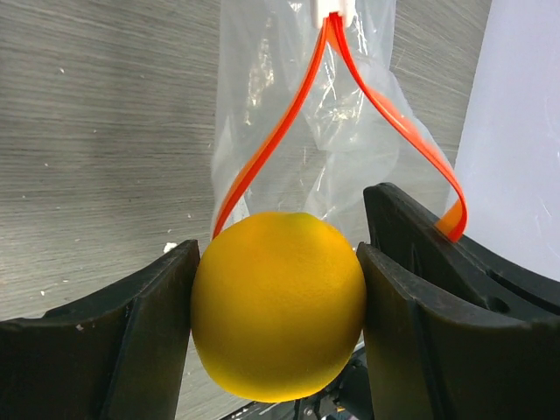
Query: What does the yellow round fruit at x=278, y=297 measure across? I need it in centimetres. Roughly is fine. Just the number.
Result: 6
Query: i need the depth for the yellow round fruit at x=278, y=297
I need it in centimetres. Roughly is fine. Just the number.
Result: 10
